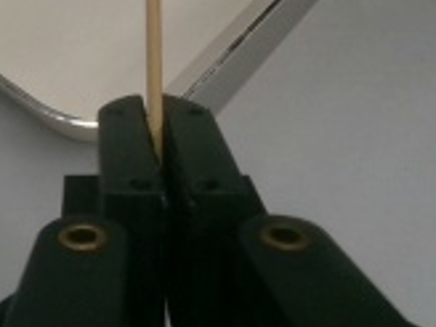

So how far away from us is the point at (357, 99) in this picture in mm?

The scene depth at the point at (357, 99) is 199mm.

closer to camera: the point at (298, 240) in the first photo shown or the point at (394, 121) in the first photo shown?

In the comparison between the point at (298, 240) in the first photo shown and the point at (394, 121) in the first photo shown, the closer to the camera is the point at (298, 240) in the first photo shown.

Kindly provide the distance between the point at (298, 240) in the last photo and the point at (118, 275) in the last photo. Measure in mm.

The 3D distance between the point at (298, 240) in the last photo and the point at (118, 275) in the last photo comes to 22mm.

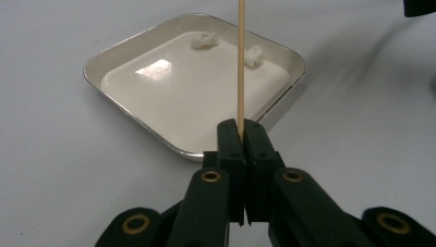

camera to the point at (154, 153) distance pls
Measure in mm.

Looking through the camera, the point at (154, 153) is about 163mm away.

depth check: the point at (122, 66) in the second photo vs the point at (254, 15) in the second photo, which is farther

Of the point at (122, 66) in the second photo and the point at (254, 15) in the second photo, the more remote from the camera is the point at (254, 15) in the second photo.

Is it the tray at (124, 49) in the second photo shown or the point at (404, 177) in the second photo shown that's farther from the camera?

Seen from the camera, of the tray at (124, 49) in the second photo shown and the point at (404, 177) in the second photo shown the further one is the tray at (124, 49) in the second photo shown.

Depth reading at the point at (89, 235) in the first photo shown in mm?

The camera is separated from the point at (89, 235) in the first photo shown by 72mm.

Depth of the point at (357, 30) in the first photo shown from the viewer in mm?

The range from the camera to the point at (357, 30) in the first photo shown is 218mm.

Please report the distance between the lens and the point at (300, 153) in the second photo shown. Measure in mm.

Looking through the camera, the point at (300, 153) in the second photo shown is about 170mm away.

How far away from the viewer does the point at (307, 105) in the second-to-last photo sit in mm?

The point at (307, 105) in the second-to-last photo is at a depth of 193mm.

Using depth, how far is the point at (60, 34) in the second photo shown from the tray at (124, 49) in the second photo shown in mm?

The tray at (124, 49) in the second photo shown lies at a distance from the point at (60, 34) in the second photo shown of about 99mm.

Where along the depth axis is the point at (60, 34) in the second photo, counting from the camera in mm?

From where the picture was taken, the point at (60, 34) in the second photo is about 258mm away.

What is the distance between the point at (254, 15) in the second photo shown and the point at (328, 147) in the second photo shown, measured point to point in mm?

Straight-line distance, the point at (254, 15) in the second photo shown to the point at (328, 147) in the second photo shown: 214mm.

